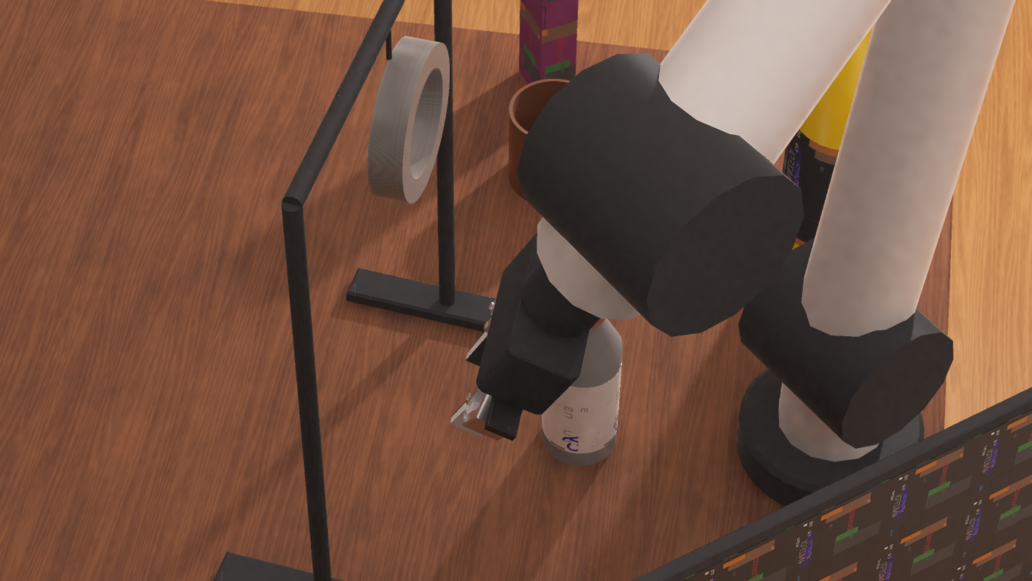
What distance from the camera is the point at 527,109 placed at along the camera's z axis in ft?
6.561

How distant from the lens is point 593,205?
49.12 inches

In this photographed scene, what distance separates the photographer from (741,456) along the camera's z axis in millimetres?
1803

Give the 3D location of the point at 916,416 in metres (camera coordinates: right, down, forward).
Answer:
(0.301, 0.095, 1.800)

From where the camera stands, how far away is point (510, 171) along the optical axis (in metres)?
2.000

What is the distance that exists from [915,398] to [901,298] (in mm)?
103

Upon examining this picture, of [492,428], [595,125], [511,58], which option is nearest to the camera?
[595,125]

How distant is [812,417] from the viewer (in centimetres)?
174.3

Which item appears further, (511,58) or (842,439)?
(511,58)

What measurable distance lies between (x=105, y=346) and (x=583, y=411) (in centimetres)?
39.6

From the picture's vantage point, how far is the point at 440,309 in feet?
6.231

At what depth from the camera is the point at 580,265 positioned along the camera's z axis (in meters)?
1.293

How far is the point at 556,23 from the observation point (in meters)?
2.021

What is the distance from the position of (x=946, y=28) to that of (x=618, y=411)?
47.6 cm

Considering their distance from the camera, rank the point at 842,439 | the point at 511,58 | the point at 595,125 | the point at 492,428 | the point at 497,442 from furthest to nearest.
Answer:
the point at 511,58
the point at 497,442
the point at 842,439
the point at 492,428
the point at 595,125

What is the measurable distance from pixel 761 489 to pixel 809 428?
0.067 m

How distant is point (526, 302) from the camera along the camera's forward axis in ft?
4.491

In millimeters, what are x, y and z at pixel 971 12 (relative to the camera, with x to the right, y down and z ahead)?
(282, -173, 1483)

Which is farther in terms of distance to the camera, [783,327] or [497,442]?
[497,442]

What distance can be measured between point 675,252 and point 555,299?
0.141 meters

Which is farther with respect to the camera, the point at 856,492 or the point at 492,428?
the point at 492,428

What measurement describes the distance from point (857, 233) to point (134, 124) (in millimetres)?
718

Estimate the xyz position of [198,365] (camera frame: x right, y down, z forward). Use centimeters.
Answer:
(-24.8, 5.9, 187.2)
